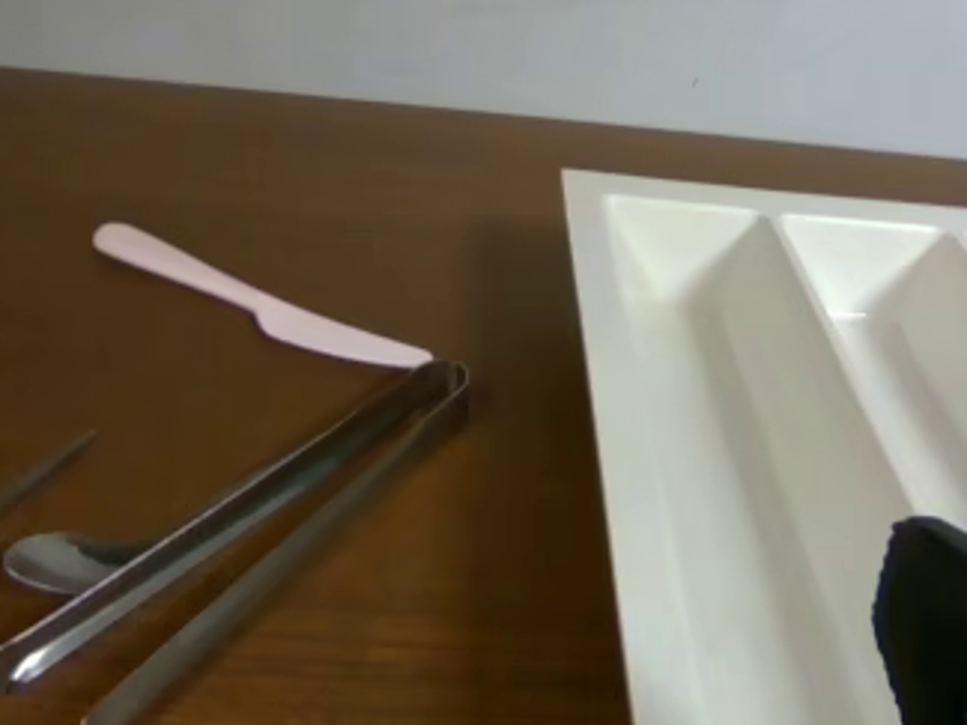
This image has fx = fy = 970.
* **pre-approach end effector alignment for the metal utensil handle at (195, 642):** 65 mm left, 152 mm down.
* **TCP to the metal utensil handle at (195, 642) along tool axis:** 122 mm.
* **the white plastic knife separation from fingertips:** 317 mm.
